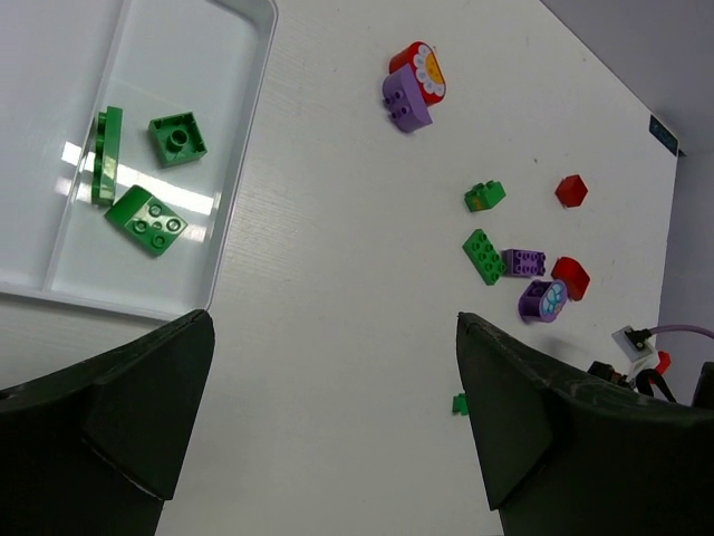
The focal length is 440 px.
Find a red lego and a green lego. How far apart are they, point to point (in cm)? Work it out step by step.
Red lego: pixel (569, 270), depth ~ 59.2 cm
Green lego: pixel (140, 214), depth ~ 31.7 cm
Gap across the image ~ 45.3 cm
Depth gap = 59.2 - 31.7 = 27.5 cm
Straight-line distance = sqrt(gap across the image**2 + depth gap**2) = sqrt(45.3**2 + 27.5**2) = 53.0 cm
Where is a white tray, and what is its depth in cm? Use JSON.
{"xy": [145, 61], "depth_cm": 33.5}
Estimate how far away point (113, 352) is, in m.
0.10
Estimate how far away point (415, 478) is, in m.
0.47
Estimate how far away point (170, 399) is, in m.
0.11
